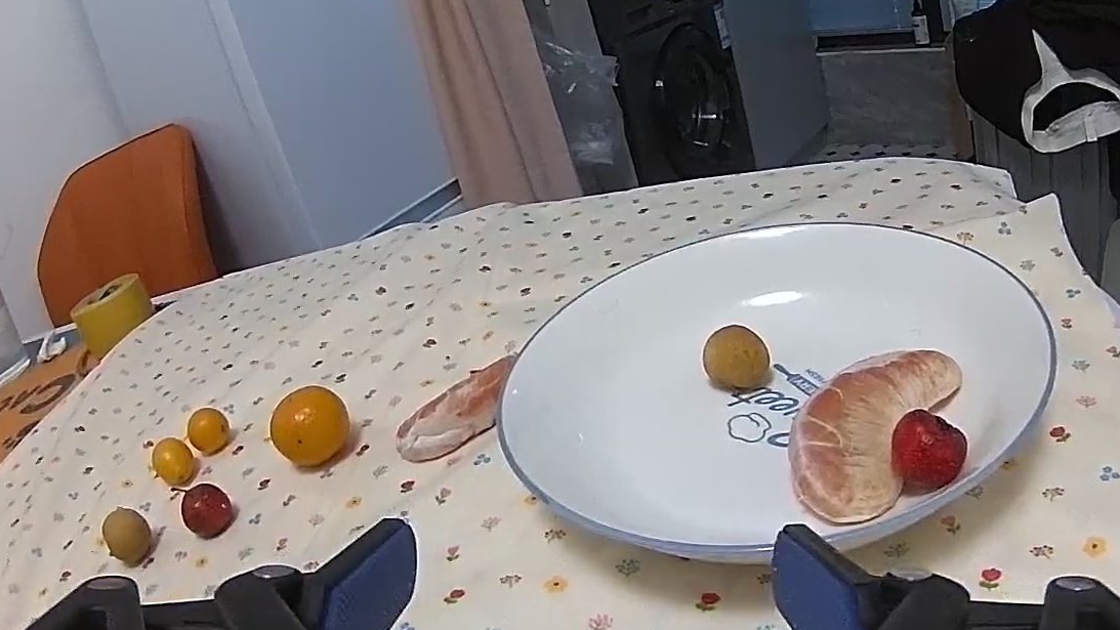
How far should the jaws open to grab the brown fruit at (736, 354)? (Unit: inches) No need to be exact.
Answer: 1 inch
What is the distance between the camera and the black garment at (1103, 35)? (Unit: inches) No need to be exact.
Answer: 33 inches
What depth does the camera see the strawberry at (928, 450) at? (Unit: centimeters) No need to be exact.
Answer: 22 centimeters
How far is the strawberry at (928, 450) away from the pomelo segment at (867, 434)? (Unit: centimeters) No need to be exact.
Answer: 3 centimeters
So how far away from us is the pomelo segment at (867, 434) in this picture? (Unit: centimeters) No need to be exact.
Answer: 24 centimeters
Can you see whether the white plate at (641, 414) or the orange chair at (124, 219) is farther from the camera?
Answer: the orange chair
